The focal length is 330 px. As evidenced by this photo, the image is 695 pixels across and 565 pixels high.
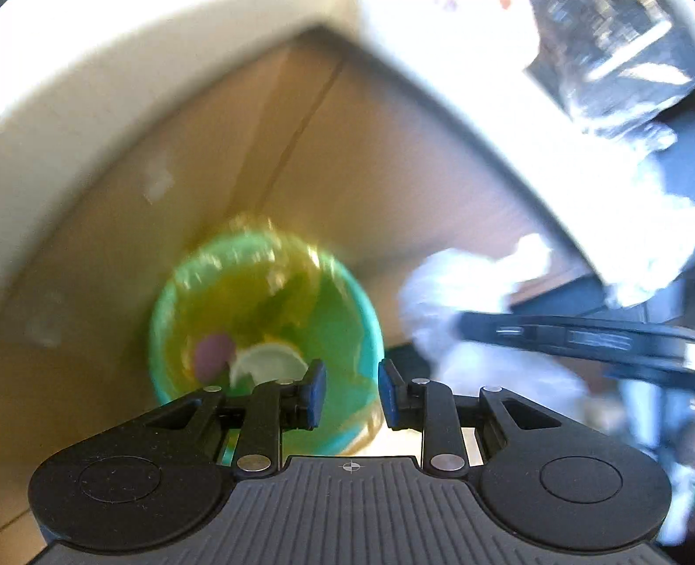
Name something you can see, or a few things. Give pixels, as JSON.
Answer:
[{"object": "green bin", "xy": [266, 323]}, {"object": "purple blob", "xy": [213, 356]}]

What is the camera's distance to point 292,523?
0.04 meters

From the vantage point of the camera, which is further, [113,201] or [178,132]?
[178,132]

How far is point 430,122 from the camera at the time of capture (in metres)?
0.27

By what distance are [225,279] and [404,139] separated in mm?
259

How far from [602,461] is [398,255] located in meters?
0.39

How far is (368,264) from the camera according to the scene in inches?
18.30

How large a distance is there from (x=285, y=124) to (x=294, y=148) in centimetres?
3.2

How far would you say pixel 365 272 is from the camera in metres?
0.48

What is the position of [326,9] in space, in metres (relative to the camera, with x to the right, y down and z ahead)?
(-0.016, -0.210, 0.189)

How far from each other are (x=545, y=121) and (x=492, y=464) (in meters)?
0.32

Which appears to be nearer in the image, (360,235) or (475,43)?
(475,43)

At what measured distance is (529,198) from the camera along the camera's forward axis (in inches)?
11.55

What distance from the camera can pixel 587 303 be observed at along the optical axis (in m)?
0.36

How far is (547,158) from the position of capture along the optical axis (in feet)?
0.80

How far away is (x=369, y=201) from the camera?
14.77 inches

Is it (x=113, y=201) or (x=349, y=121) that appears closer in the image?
(x=113, y=201)

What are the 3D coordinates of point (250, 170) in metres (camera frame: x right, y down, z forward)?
(-0.118, -0.137, 0.376)
